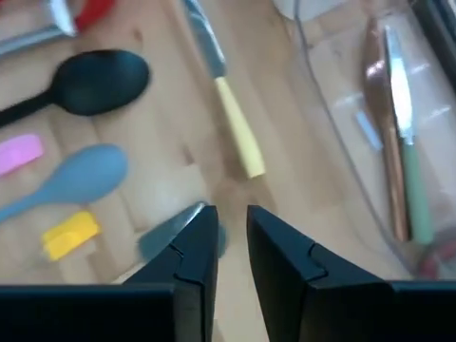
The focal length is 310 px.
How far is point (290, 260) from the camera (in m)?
0.068
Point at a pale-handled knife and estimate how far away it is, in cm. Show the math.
Pixel: (420, 215)
Endpoints: (388, 26), (425, 244)
Span in the image = √((425 - 388)² + (244 - 26)²) = 221 px
Real span ≈ 22.1 cm
Depth = focal length × real span / span in the image = 310 × 22.1 / 221 = 31.0 cm
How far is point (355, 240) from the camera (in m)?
0.309
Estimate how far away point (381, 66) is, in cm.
31.4
